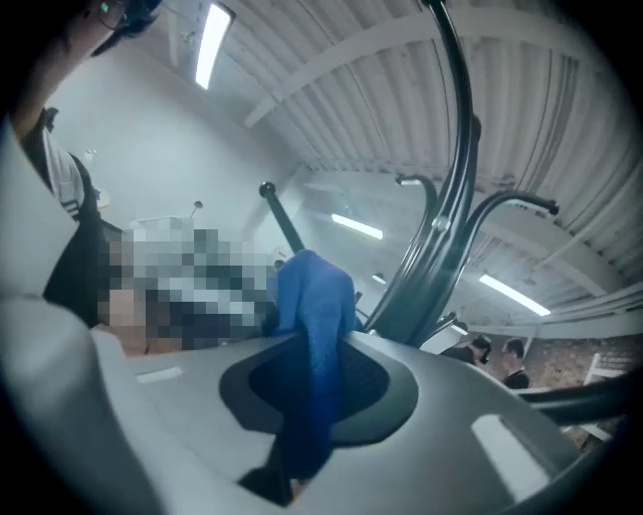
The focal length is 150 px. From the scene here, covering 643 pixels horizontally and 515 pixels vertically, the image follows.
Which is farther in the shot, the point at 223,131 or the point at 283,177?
the point at 283,177

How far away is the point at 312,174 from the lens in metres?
3.00

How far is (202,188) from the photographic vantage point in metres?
2.07

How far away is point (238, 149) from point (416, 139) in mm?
2681

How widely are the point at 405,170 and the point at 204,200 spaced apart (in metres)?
3.21

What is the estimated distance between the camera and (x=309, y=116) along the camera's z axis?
1.64 meters

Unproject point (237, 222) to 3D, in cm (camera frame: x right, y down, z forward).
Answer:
(-175.6, -64.9, 276.6)

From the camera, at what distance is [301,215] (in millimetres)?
3640

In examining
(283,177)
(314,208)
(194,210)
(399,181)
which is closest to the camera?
(399,181)

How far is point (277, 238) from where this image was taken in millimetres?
3487

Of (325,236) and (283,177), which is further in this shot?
(325,236)

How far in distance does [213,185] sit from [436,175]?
334.7 centimetres

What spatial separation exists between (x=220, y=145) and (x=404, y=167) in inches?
112.41

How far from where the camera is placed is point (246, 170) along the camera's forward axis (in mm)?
2379

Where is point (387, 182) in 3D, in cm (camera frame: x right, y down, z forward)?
(86.2, -101.0, 191.1)

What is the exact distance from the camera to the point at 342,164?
2.35 m

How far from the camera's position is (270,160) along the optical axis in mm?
2546
